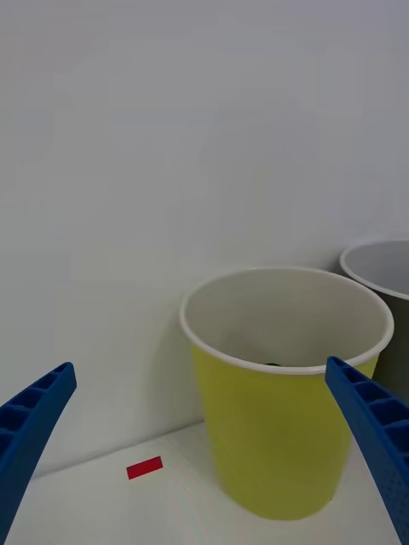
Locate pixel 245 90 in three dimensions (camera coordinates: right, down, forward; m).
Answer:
(0.045, -0.193, 0.350)

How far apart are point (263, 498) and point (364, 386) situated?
31.0 cm

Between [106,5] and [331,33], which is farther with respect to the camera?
[331,33]

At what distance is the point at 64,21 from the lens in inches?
10.86

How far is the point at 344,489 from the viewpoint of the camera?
0.395 meters

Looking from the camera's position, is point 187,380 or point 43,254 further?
point 187,380

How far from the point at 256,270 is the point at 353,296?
11.6 cm

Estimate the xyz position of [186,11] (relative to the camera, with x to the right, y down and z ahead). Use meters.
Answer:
(-0.016, -0.243, 0.306)

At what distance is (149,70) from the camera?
0.310 metres

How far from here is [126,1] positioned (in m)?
0.286

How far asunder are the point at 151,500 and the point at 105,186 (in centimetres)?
36.5

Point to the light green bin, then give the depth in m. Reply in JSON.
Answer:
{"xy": [272, 444], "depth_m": 0.305}

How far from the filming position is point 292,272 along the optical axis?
424 mm

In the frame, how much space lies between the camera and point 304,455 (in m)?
0.312

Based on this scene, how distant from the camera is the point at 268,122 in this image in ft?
1.208

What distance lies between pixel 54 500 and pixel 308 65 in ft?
1.924

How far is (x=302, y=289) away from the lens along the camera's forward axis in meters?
0.423

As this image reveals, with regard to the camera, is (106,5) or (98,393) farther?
(98,393)
